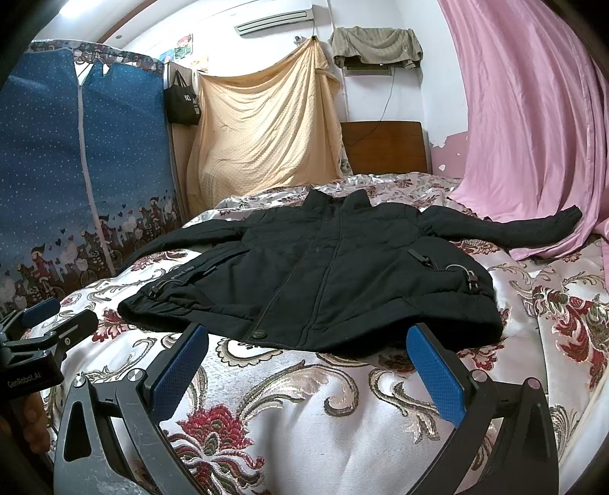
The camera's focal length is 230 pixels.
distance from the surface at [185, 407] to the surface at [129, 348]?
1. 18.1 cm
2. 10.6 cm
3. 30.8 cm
2
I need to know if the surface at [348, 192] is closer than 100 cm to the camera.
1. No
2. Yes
1
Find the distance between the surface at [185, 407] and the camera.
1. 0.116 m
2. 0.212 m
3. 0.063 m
1
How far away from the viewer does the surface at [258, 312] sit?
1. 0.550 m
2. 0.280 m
2
